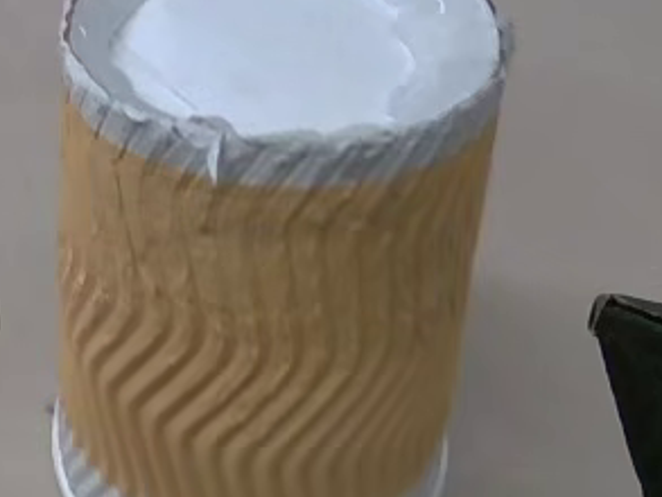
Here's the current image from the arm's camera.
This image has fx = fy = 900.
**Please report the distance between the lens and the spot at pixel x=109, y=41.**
The camera is 0.106 m from the spot at pixel x=109, y=41.

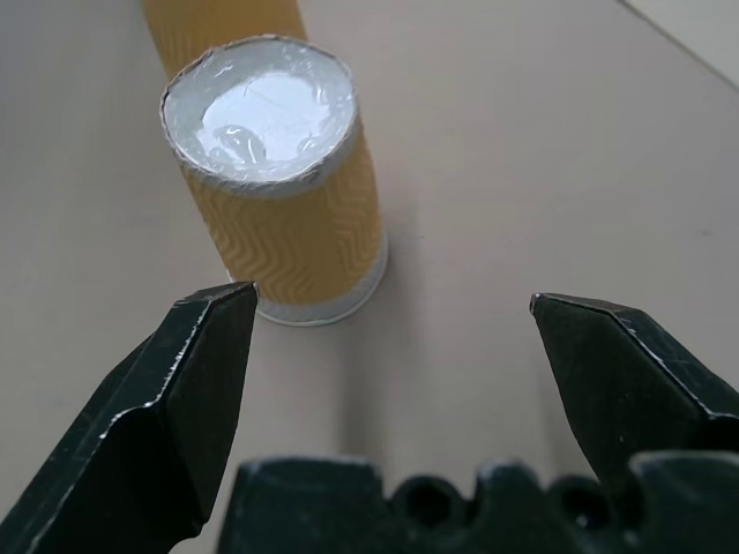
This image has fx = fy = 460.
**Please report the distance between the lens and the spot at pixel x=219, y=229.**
The camera is 0.144 m from the spot at pixel x=219, y=229.

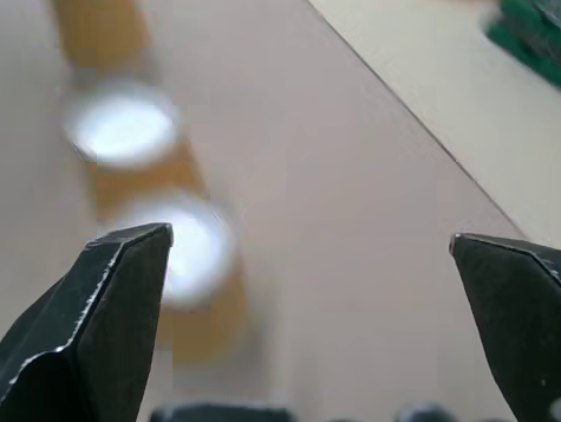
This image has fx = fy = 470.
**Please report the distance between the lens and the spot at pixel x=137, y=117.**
The camera is 0.228 m from the spot at pixel x=137, y=117.

